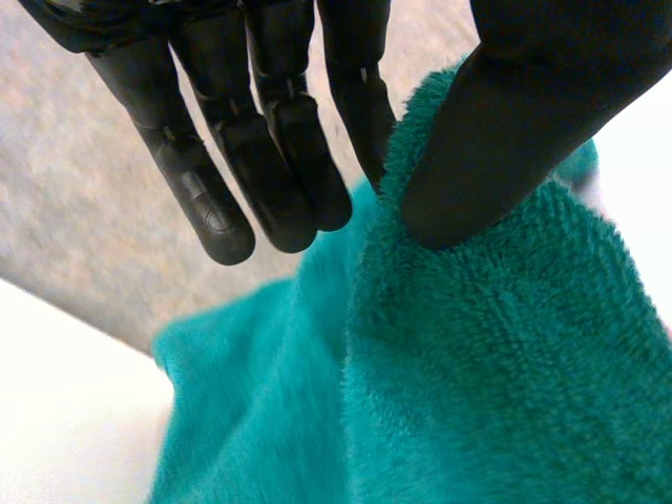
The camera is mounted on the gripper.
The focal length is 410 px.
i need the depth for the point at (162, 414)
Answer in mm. 419 mm
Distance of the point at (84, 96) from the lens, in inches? 17.2 in
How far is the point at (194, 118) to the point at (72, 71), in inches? 5.0 in
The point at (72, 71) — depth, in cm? 43.1 cm
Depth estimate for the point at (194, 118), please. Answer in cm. 46.9 cm
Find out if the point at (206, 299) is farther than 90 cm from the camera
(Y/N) N
